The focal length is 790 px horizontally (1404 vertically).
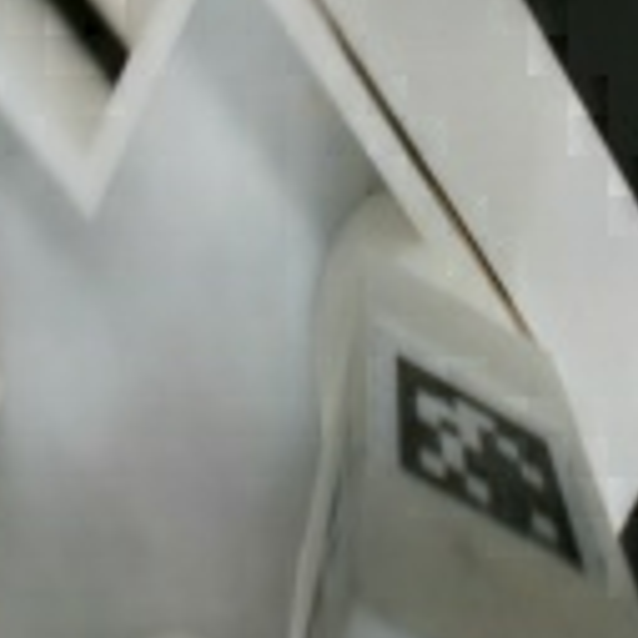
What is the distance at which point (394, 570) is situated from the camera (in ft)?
0.213

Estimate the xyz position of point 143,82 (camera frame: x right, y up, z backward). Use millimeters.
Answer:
(-26, 19, -121)

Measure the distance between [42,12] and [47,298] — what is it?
0.030 meters

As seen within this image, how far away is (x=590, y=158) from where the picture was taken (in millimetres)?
126

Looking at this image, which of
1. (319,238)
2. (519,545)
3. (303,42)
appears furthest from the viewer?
(319,238)

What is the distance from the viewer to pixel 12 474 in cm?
15.8

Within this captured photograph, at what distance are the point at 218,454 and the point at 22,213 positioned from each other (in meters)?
0.043

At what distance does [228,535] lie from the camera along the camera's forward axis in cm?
16.4

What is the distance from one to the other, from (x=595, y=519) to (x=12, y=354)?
110 mm

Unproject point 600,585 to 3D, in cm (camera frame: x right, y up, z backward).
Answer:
(2.9, -1.5, -7.8)

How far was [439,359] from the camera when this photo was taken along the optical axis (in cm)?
10.3

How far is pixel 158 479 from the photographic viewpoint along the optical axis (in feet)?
0.526

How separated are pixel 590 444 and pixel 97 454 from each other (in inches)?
3.65

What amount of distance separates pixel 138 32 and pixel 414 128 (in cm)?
4.5

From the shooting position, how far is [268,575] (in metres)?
0.166

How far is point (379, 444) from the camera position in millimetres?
79

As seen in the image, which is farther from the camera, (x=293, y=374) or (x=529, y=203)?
(x=293, y=374)

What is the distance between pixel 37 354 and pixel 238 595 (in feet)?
0.153

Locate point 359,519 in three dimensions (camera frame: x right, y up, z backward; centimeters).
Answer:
(0.3, -1.0, -6.8)

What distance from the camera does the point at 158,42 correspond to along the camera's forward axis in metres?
0.120

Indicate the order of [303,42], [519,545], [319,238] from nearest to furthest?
1. [519,545]
2. [303,42]
3. [319,238]

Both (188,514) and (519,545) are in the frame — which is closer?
(519,545)

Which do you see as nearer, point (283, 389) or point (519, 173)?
point (519, 173)
